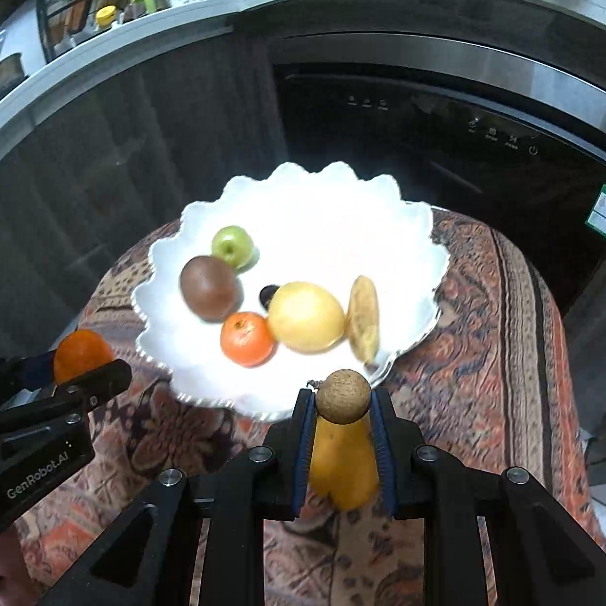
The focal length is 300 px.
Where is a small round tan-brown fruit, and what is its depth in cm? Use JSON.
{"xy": [344, 394], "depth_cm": 10.9}
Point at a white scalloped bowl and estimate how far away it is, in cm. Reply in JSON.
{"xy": [328, 227], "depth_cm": 32.1}
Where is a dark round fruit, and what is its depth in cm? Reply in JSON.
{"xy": [209, 280], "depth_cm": 25.1}
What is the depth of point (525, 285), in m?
0.281
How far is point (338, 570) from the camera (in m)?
0.157
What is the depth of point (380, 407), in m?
0.104
